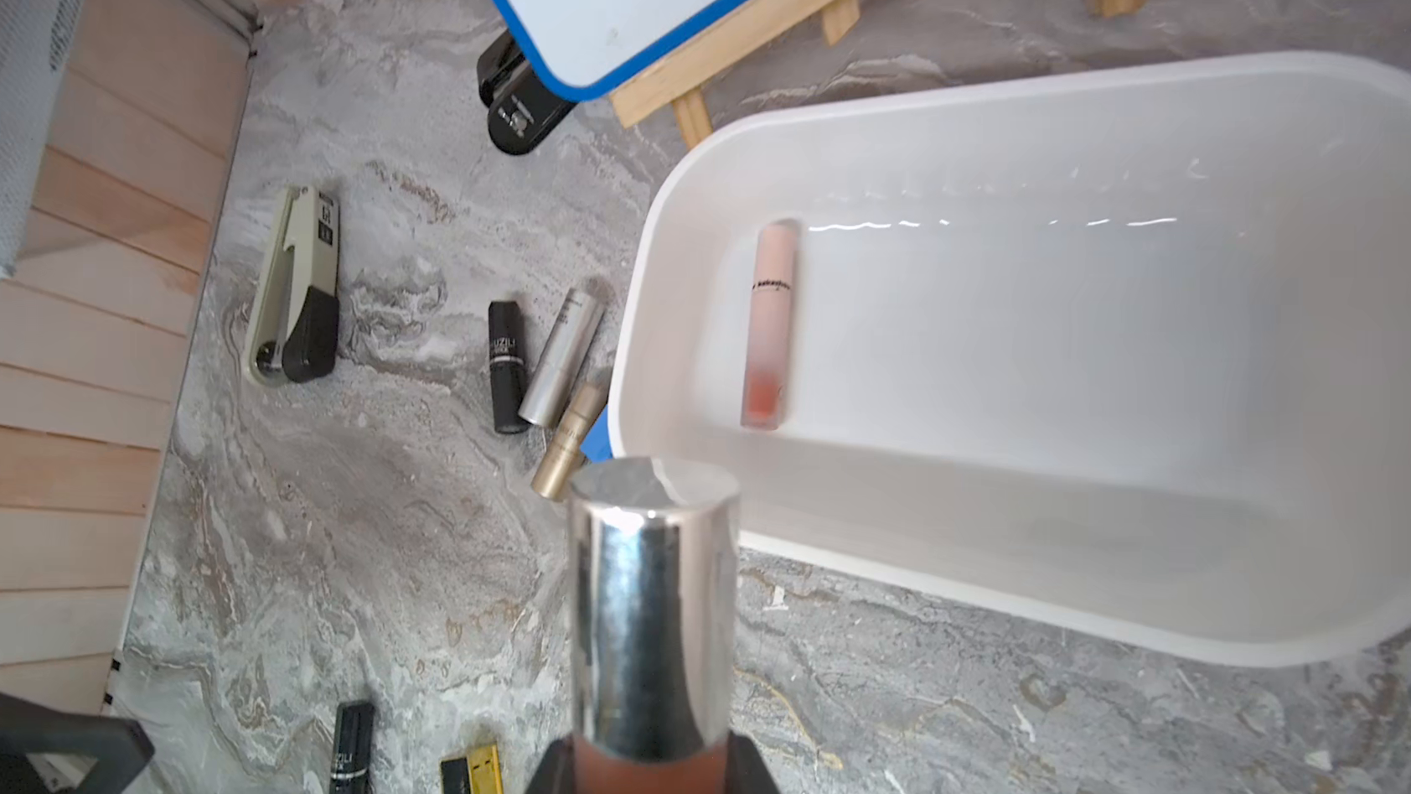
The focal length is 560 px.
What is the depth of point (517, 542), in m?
0.339
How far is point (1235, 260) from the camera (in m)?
0.204
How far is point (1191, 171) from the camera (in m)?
0.200
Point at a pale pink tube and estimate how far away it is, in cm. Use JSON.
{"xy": [778, 240], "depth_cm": 26.8}
